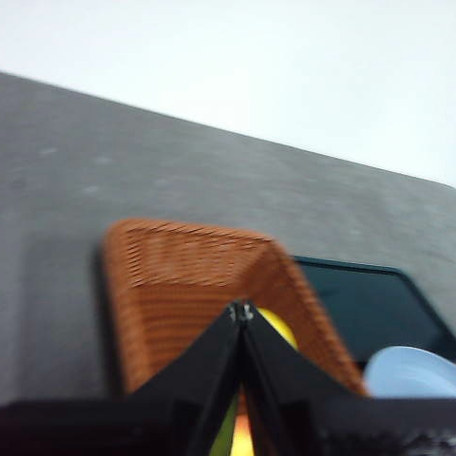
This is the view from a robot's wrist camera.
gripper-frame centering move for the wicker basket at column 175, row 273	6.7 centimetres left / 12.3 centimetres down.
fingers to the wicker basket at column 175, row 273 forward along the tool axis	27.8 centimetres.
